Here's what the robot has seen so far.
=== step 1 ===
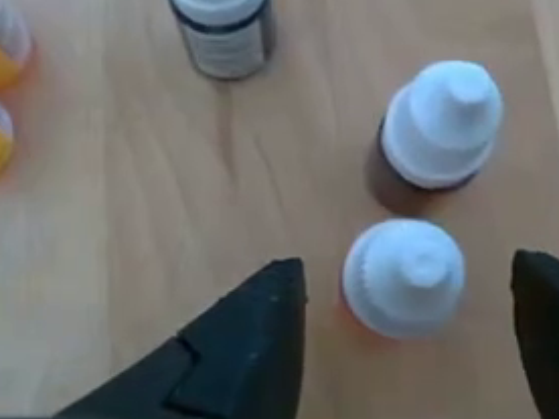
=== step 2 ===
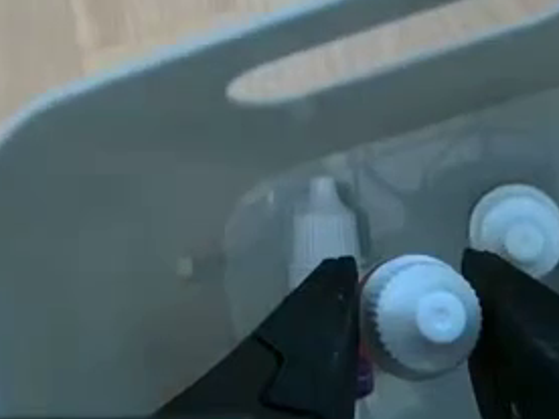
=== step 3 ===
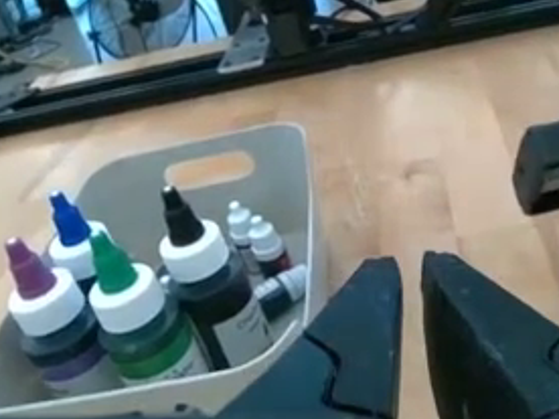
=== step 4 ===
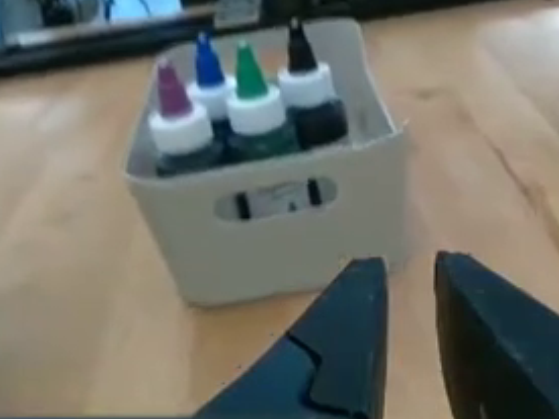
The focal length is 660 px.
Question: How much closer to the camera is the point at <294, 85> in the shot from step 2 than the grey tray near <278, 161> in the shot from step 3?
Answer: 24.7 centimeters

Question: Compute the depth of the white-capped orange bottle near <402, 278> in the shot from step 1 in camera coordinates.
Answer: 11.1 centimeters

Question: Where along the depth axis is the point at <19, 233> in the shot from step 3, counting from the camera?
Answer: 56.2 centimeters

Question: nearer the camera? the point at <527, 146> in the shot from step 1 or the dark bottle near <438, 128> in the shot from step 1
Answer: the dark bottle near <438, 128> in the shot from step 1

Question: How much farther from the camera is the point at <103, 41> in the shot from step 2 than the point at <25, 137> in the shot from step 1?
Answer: 3.8 centimeters

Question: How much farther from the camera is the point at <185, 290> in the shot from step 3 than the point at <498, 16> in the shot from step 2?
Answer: 14.8 centimeters

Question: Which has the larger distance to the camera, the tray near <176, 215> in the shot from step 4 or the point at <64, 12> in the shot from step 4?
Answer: the point at <64, 12> in the shot from step 4

